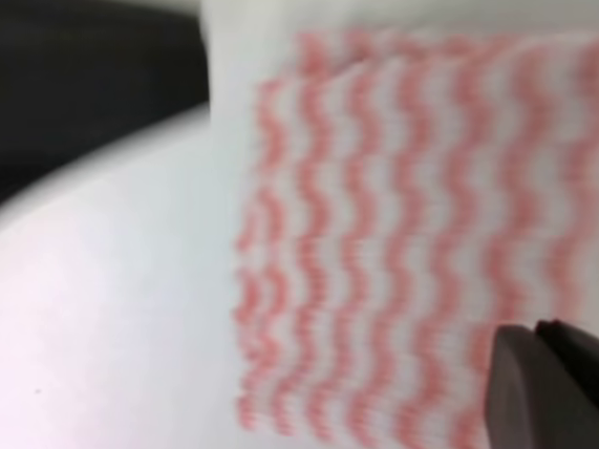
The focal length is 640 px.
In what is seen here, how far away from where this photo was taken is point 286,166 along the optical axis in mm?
216

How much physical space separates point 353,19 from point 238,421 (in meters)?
0.148

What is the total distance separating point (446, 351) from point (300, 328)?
5.1 cm

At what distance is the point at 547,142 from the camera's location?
174 millimetres

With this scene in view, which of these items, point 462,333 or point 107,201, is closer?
point 462,333

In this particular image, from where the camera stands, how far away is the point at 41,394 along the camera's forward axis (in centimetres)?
29.8

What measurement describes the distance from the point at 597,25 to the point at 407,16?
52 mm

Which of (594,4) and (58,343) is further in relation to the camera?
(58,343)

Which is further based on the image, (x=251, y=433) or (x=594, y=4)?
(x=251, y=433)

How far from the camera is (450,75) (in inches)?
7.32

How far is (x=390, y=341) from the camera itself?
202 millimetres

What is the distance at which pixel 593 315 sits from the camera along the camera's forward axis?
6.85 inches

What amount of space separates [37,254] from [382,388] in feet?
0.570

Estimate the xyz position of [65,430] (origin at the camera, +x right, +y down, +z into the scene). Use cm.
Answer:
(-10.7, 9.5, 29.1)

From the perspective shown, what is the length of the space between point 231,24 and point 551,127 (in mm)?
112

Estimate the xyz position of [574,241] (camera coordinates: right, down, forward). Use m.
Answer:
(0.073, 0.005, 0.174)

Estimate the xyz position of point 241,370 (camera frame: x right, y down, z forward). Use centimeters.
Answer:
(-2.1, 5.4, 23.4)

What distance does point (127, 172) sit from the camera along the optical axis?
25.1cm

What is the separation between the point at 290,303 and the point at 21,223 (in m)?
0.147

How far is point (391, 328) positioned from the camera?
0.201 metres

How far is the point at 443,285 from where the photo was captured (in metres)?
0.192
